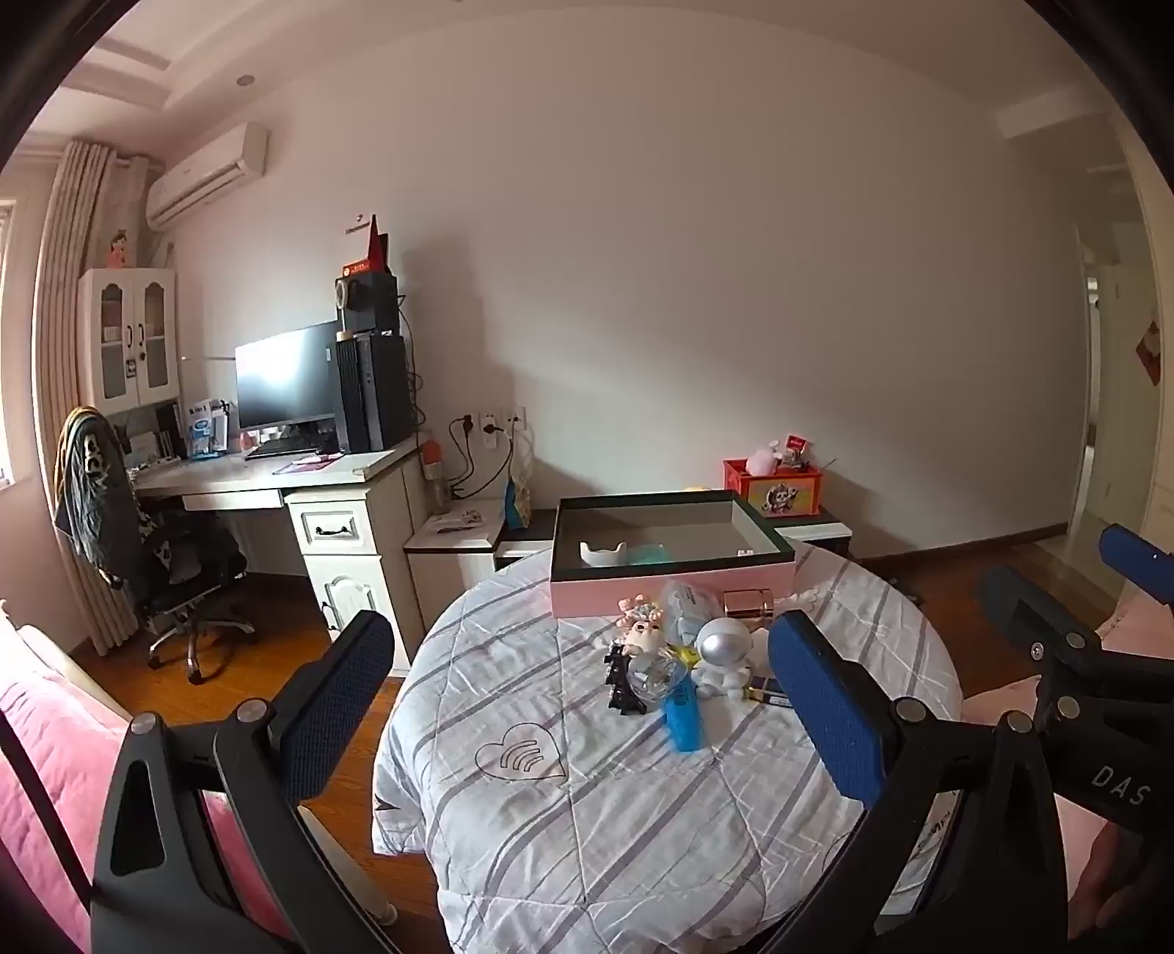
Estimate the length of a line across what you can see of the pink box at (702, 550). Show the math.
Actual span ≈ 29.0 cm
Edge pixels: (551, 559), (790, 546)
Span in pixels = sqrt((790 - 551)^2 + (559 - 546)^2) = 239 px
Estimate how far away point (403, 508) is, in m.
1.364
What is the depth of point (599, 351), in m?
1.543
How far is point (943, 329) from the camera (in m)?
1.444
